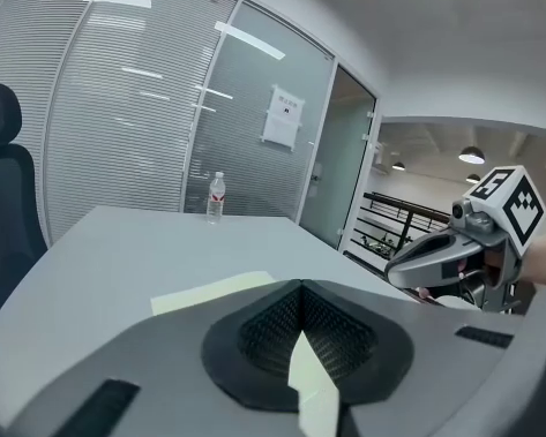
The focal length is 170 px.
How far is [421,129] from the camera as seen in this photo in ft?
8.518

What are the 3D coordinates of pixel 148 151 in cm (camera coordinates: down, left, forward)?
(-40.7, 82.9, 99.4)

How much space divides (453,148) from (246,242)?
192.06 inches

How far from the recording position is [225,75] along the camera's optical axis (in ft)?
3.297

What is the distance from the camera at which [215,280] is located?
0.432m

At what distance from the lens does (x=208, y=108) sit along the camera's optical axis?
1058 millimetres

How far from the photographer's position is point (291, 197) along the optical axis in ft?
5.379

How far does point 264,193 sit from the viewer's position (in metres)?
1.499

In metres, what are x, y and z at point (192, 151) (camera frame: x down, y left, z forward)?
(-0.448, 0.573, 1.128)

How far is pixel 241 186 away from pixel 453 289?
54.32 inches

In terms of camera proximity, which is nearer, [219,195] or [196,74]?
[219,195]

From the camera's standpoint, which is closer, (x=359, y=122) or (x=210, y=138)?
(x=210, y=138)

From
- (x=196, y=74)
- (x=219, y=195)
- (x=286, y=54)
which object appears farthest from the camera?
(x=286, y=54)

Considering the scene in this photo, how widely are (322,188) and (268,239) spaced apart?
140.2cm

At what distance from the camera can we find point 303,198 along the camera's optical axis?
1678 mm

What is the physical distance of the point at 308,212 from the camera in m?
1.972

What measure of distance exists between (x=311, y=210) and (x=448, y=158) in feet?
14.122

